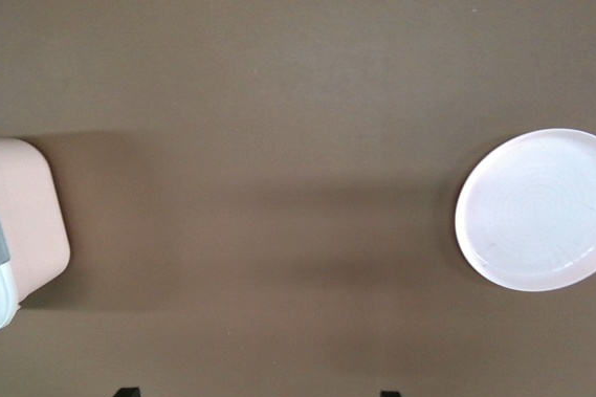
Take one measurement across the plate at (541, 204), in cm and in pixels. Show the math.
True size ≈ 18.4 cm
Edge pixels: (538, 131), (538, 290)
Apparent size = 290 - 131 = 159 px
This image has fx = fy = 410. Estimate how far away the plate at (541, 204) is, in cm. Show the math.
Depth = focal length * true size / apparent size = 410 * 18.4 / 159 = 47.4 cm
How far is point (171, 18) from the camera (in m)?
0.469
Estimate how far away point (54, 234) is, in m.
0.532
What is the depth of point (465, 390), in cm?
55.1
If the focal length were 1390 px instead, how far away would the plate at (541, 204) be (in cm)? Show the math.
Depth = focal length * true size / apparent size = 1390 * 18.4 / 159 = 160.9 cm
